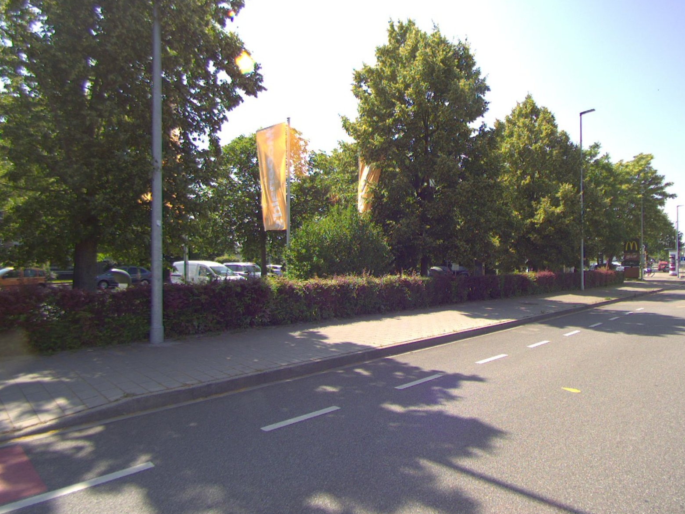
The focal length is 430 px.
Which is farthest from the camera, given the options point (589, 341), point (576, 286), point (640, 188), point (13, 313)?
point (640, 188)

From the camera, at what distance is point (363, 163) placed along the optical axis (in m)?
16.7

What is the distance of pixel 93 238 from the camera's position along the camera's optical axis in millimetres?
9262

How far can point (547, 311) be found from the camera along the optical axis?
13077 millimetres

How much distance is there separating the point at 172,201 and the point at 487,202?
12950 millimetres

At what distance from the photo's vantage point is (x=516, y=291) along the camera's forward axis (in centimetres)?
1877

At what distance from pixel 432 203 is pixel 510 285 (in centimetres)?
593

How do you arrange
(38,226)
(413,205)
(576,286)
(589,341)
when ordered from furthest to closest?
(576,286), (413,205), (38,226), (589,341)

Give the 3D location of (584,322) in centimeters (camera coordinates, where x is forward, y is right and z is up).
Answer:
(1098, 637, -166)

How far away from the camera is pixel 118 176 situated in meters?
7.95

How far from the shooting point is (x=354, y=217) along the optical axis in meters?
14.3

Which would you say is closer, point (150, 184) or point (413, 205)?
point (150, 184)

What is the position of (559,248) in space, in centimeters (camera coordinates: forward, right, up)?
(2316, 1199, 44)

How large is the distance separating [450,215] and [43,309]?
12788 millimetres

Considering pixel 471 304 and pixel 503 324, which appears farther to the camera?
pixel 471 304

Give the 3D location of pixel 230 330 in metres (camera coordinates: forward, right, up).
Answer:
(8.81, -2.22, -1.41)

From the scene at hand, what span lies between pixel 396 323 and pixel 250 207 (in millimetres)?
12710

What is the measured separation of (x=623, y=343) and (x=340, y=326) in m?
5.69

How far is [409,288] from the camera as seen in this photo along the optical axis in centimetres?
1303

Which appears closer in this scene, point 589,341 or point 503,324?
point 589,341

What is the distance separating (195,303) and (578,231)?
2364 cm

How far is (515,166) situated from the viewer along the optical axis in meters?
24.8

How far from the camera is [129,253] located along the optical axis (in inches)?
465
